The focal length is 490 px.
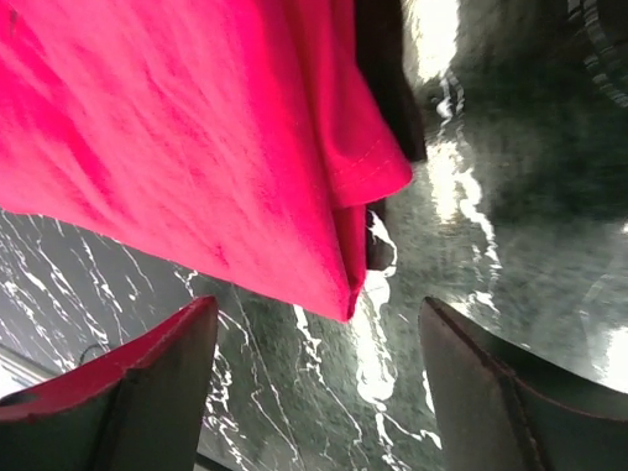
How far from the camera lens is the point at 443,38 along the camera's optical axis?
13.2cm

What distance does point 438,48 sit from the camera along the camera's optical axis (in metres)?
0.135

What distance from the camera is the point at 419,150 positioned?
155mm

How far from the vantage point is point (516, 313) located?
17.0 cm

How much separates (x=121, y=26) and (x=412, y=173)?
0.101m

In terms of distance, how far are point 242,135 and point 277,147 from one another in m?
0.014

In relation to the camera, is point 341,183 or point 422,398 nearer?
point 341,183

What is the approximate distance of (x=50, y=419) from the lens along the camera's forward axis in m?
0.060

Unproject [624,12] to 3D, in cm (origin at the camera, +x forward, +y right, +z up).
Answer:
(10.8, 7.0, 5.0)

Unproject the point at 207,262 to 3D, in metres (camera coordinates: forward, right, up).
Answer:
(0.211, -0.046, -0.012)

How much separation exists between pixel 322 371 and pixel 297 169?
5.99 inches

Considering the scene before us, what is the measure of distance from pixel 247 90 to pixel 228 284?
0.496 feet

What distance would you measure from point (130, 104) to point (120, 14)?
0.109ft

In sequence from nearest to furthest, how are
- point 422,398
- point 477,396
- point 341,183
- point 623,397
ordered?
point 623,397 < point 477,396 < point 341,183 < point 422,398

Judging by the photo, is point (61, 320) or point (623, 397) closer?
point (623, 397)

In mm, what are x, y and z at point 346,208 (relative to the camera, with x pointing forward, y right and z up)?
(161, 11, 9)

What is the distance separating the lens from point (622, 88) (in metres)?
0.116

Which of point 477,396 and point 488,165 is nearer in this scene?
point 477,396

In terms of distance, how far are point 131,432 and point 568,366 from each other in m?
0.152

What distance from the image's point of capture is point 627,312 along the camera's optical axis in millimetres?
147

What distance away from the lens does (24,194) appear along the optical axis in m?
0.238

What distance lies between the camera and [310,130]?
137 millimetres

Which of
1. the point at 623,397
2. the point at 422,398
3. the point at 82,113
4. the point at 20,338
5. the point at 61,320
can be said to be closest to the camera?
the point at 623,397
